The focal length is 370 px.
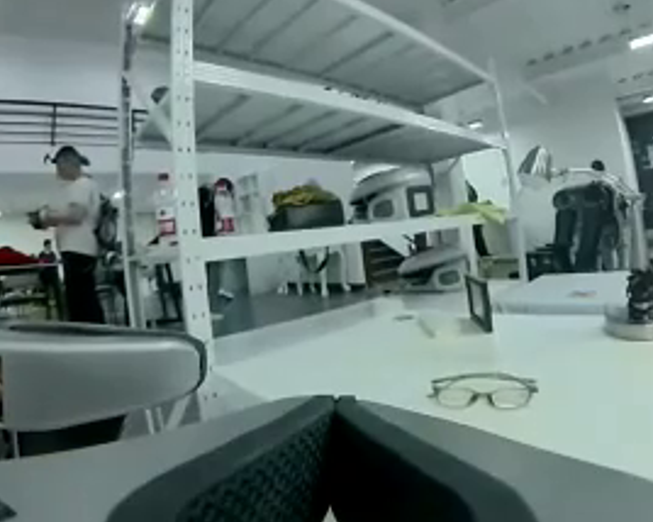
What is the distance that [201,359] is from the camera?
0.472 ft

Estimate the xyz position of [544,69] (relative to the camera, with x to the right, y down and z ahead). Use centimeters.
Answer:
(271.6, -231.1, 371.5)

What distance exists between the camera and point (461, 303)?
1578 mm

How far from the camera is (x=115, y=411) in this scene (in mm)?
121

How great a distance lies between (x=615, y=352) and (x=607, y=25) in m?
4.300

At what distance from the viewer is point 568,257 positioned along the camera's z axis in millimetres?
2703

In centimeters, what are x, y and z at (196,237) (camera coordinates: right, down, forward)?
(-27.7, -4.5, 75.6)

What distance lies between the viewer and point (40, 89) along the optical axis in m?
4.177

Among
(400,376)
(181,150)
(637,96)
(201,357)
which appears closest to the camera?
(201,357)

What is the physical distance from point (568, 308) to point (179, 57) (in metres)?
1.448

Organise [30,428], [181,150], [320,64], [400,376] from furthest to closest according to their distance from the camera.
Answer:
1. [320,64]
2. [181,150]
3. [400,376]
4. [30,428]

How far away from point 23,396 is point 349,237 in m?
0.981

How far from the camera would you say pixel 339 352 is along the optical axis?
30.55 inches

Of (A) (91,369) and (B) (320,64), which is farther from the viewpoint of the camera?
(B) (320,64)

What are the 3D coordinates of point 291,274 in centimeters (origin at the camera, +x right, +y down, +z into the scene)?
(-47.7, 18.5, 495.3)

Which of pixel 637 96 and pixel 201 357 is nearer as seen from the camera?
pixel 201 357

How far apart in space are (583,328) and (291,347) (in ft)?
2.049

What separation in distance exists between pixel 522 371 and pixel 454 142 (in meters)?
1.493

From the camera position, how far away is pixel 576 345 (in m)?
0.563

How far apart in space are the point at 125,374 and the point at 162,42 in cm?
151.7

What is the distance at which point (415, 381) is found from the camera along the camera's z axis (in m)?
0.565

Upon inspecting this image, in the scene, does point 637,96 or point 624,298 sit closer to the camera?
point 624,298

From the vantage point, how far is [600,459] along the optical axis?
0.285 m
